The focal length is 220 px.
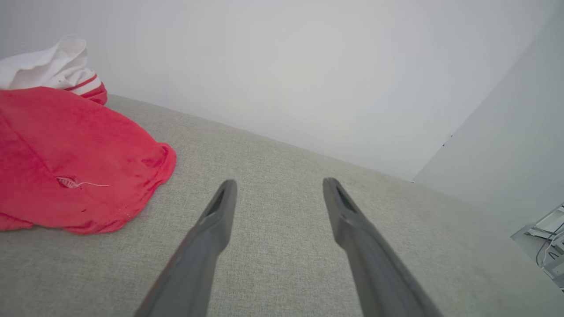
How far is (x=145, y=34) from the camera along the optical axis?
1.512ft

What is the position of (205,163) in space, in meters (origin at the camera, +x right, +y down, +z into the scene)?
(-0.103, 0.014, 0.296)

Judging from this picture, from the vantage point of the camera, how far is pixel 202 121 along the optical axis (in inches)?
15.95

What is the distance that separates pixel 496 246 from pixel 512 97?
569mm

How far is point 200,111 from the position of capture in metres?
0.564

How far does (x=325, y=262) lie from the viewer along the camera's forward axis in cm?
23.4

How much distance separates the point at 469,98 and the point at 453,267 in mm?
564

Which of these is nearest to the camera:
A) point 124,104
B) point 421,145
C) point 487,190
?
point 124,104

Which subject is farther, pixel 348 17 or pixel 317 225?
pixel 348 17

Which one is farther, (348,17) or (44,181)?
(348,17)

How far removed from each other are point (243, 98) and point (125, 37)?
28.6 cm

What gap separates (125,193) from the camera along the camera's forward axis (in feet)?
0.680

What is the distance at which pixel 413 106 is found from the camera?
629 millimetres

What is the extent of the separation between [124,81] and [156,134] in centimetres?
30.2

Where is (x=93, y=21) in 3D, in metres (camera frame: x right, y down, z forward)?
(-0.398, -0.281, 0.437)

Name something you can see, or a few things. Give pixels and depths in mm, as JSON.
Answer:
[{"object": "garment", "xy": [75, 163], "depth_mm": 200}]

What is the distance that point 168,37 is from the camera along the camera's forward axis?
0.470 meters

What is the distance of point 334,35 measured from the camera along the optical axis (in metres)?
0.500
